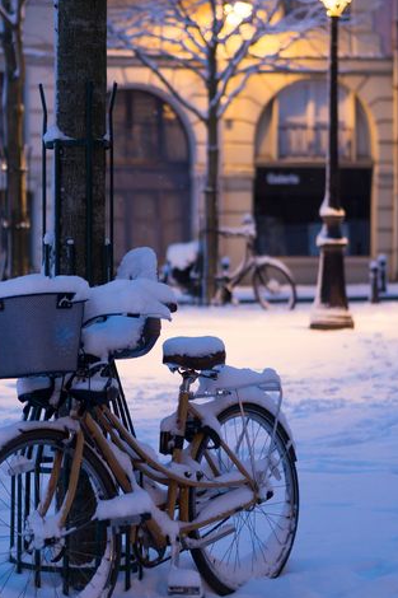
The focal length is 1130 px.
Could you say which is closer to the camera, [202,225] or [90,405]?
[90,405]

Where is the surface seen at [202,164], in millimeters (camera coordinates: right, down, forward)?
(83, -2891, 24246)

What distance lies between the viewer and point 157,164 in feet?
80.4

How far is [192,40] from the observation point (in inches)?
822

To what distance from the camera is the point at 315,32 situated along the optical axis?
24999 millimetres

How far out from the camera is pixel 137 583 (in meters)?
4.28

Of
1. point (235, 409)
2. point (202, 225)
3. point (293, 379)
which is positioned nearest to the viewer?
point (235, 409)

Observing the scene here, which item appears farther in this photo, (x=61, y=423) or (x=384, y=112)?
(x=384, y=112)

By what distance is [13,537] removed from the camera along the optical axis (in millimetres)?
4015

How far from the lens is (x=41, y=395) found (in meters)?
3.85

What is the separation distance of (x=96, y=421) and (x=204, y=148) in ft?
68.0

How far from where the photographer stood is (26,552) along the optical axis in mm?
3961

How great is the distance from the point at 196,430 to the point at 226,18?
1784cm

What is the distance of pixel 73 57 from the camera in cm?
455

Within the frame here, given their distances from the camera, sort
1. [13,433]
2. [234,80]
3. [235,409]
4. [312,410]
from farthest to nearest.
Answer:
[234,80] → [312,410] → [235,409] → [13,433]

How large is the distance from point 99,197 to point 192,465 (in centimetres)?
116

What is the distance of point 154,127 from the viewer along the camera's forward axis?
24.6 metres

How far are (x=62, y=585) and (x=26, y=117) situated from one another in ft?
67.1

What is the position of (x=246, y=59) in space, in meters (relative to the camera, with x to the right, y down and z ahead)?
(1.03, -5.25, 24.54)

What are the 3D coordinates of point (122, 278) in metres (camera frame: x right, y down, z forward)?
(-0.29, -0.08, 4.34)

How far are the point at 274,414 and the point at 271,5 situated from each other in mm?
20706

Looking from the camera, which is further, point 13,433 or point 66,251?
point 66,251

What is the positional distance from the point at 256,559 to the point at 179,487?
55cm
